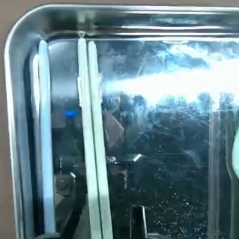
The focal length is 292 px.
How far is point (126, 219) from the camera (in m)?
0.185
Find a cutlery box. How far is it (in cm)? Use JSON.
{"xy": [175, 21], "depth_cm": 17.9}
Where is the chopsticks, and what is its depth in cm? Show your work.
Pixel: (94, 138)
Endpoints: (86, 171), (106, 169)
Apparent size = sqrt((106 - 86)**2 + (171 - 169)**2) = 20 px
Physical size ~ 1.2 cm
Depth = focal length * physical size / apparent size = 292 * 1.2 / 20 = 17.5 cm
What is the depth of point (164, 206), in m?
0.192
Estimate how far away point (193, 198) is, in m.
0.195
